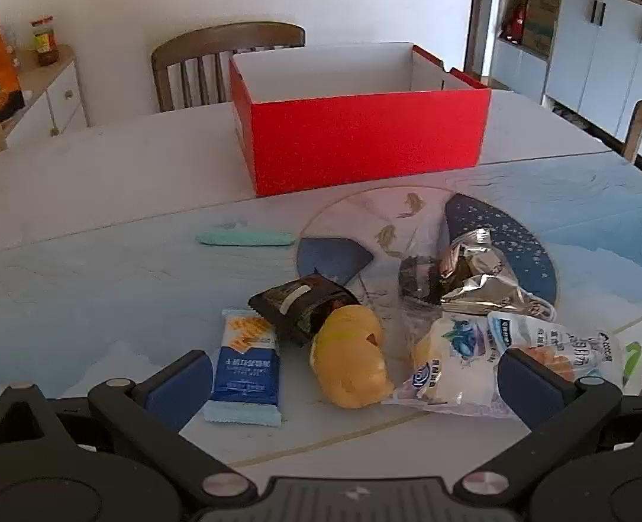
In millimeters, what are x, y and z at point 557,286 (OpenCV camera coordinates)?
(215, 24, 363)

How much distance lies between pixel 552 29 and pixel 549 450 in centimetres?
298.8

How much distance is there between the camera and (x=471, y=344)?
0.884ft

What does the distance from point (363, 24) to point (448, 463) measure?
4.344 ft

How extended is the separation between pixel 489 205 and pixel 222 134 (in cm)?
37.2

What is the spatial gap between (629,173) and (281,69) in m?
0.54

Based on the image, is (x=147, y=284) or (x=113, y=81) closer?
(x=147, y=284)

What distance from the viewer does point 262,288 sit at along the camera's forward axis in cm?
36.8

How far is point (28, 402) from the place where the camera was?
7.7 centimetres

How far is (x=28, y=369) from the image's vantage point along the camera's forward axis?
29.5cm

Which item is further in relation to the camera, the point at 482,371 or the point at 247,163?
the point at 247,163

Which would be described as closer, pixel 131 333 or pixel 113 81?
pixel 131 333

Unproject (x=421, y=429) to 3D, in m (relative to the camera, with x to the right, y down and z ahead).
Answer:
(0.063, 0.109, 0.265)

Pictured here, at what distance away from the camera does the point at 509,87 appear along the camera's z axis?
282.2 cm

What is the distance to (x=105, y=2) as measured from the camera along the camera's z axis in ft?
3.23

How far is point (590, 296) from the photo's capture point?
0.35 metres

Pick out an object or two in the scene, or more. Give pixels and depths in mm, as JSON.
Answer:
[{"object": "silver foil pack", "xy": [473, 277], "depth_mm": 315}, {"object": "mint green stick", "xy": [245, 239], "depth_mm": 415}, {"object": "open red box", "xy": [360, 132], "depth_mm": 449}, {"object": "blueberry bag", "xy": [449, 363], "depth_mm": 253}, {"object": "blue biscuit pack", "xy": [247, 366], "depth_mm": 290}, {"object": "yellow bun", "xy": [351, 357], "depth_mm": 257}]

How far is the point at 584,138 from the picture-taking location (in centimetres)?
61.9
